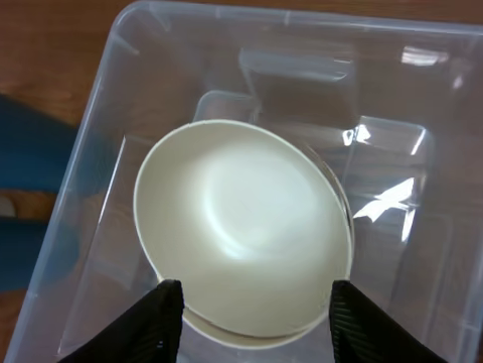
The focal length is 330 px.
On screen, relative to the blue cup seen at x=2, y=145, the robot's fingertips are lower.
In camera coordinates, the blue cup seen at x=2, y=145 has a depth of 259mm.
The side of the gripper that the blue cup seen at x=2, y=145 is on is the left.
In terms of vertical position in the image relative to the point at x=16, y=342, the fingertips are further up.
